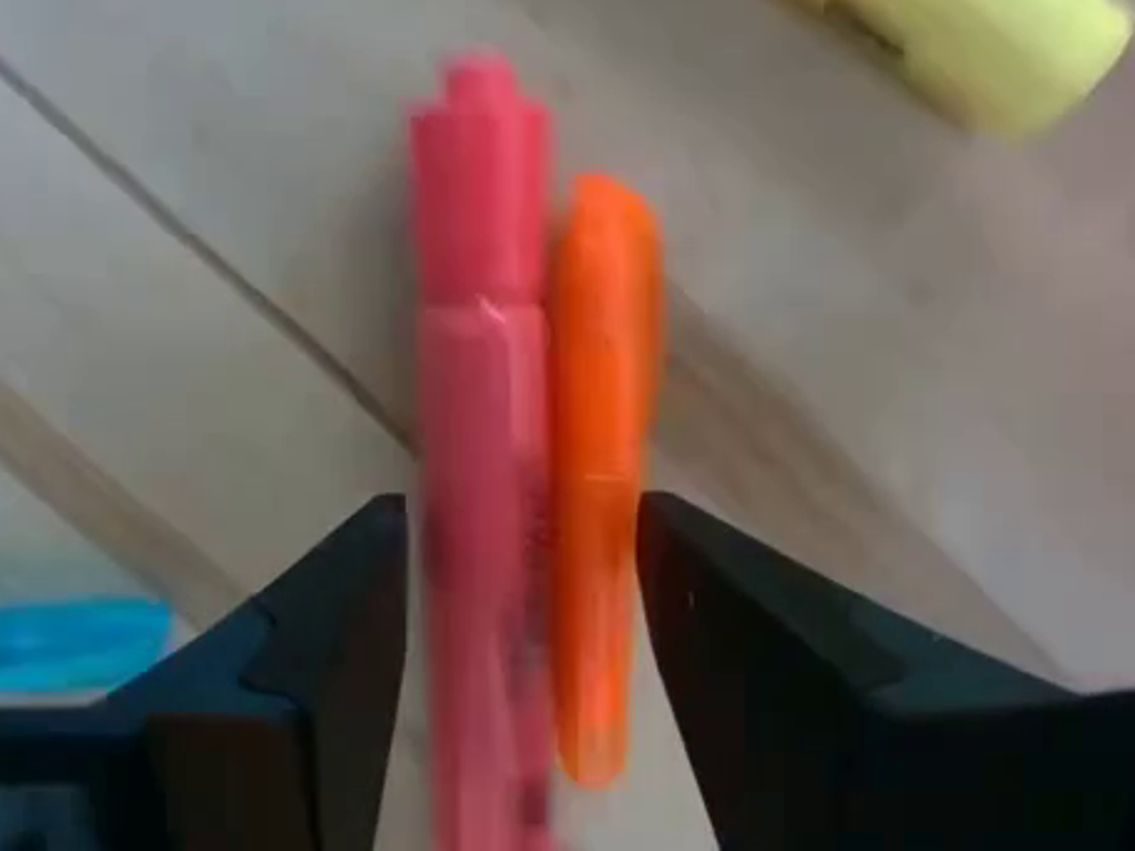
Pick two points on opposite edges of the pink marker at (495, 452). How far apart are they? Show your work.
Actual span ≈ 1.6 cm
Opposite edges: (424, 453), (545, 452)
Span in the image = √((545 - 424)² + (453 - 452)²) = 121 px
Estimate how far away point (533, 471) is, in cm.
10.4
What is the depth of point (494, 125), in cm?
9.6
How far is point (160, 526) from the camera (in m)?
0.120
